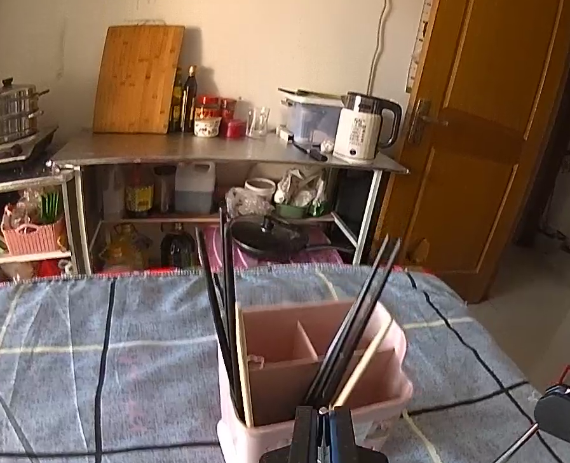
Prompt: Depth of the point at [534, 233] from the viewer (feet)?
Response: 9.7

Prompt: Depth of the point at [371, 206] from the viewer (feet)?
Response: 4.6

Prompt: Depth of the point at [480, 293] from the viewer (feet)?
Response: 6.3

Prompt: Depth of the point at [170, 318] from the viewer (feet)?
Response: 1.6

